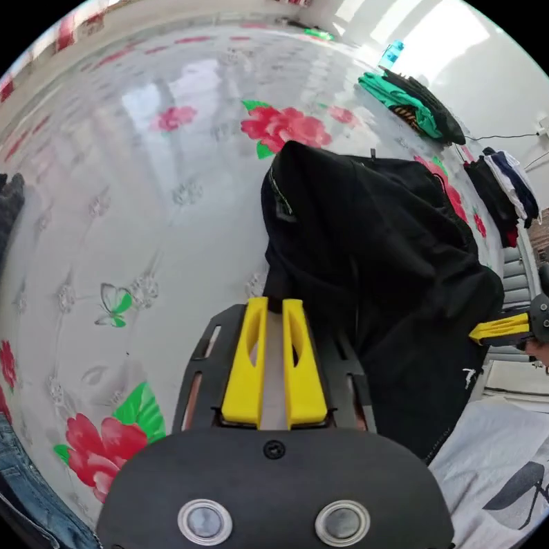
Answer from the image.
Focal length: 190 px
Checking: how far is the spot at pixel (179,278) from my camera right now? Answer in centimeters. 15.7
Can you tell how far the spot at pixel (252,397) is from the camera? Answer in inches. 2.4
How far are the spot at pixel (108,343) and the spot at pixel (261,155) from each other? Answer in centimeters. 25.2
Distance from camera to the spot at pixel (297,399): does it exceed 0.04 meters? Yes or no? Yes.
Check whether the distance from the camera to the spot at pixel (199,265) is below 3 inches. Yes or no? No.
